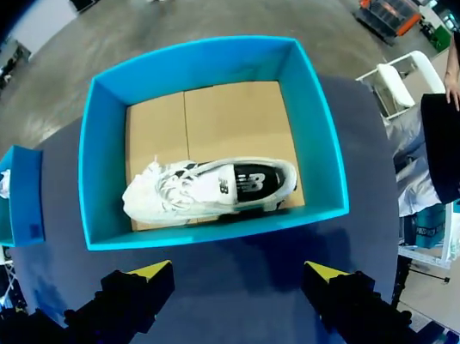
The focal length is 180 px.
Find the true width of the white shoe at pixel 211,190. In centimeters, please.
7.5 cm
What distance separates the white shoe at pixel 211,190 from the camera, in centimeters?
Estimated at 23.6 cm.
